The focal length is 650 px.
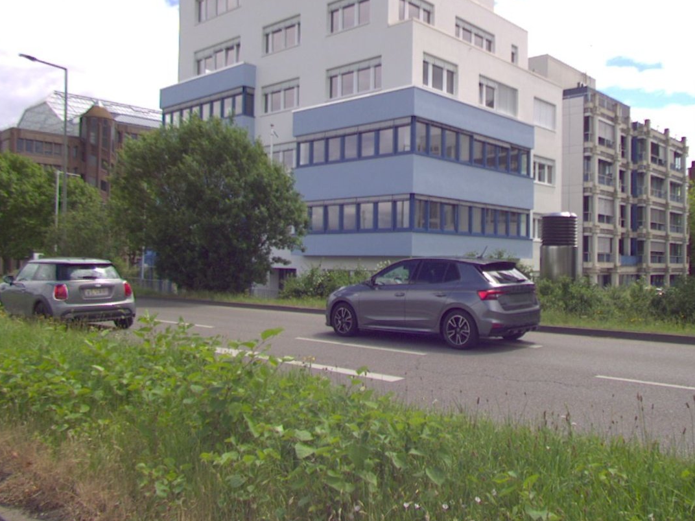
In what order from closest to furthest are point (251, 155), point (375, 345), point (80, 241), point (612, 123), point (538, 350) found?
point (538, 350), point (375, 345), point (251, 155), point (80, 241), point (612, 123)

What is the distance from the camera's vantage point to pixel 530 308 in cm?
907

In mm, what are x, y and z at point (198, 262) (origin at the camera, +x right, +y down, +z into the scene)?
(-4805, 53, 21599)

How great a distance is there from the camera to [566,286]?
31.1 ft

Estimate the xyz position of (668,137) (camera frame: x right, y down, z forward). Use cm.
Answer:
(3622, -1344, 6976)

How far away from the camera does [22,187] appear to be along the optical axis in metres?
68.6

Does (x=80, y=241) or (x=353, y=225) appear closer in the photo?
(x=80, y=241)

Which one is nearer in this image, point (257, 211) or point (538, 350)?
point (538, 350)

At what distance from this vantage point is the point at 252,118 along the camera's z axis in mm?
40944

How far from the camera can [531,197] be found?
1510 inches

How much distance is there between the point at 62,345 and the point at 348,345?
14.3 feet

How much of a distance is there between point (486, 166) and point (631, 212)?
38.0 metres

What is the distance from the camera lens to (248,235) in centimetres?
2168

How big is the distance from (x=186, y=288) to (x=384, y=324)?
1347cm

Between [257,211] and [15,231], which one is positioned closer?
[257,211]

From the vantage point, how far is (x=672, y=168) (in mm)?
73918

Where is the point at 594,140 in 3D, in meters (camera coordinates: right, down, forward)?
(22.30, -10.45, 56.23)

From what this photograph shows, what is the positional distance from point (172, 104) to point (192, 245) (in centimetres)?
2897

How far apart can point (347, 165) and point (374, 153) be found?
189cm

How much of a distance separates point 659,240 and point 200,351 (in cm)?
7033

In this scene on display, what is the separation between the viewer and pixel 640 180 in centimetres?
6621

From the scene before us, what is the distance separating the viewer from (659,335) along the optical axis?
10346 mm

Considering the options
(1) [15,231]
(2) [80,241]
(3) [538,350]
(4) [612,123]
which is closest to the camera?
(3) [538,350]
